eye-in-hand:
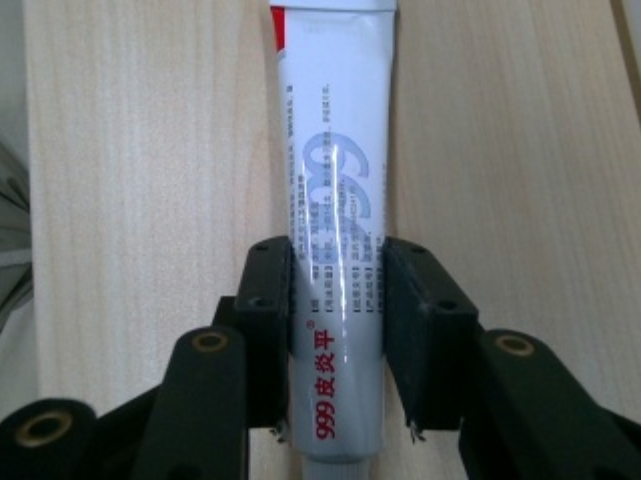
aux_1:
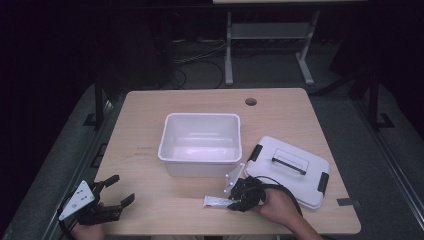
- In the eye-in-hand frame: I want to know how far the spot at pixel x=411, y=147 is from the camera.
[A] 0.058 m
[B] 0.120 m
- B
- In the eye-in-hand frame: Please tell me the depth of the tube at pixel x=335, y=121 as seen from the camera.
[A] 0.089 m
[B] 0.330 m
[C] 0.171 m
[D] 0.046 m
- A
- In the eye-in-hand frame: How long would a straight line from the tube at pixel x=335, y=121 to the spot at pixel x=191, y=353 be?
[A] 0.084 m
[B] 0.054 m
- B
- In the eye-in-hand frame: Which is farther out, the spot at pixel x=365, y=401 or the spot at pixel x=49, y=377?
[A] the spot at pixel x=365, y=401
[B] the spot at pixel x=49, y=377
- B
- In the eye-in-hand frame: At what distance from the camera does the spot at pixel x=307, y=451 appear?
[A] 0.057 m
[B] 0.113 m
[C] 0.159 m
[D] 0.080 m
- D
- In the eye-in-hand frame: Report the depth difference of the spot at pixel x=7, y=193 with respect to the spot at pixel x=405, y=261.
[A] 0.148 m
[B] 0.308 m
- A
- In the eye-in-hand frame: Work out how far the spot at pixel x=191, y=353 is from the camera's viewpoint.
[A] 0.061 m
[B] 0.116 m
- A
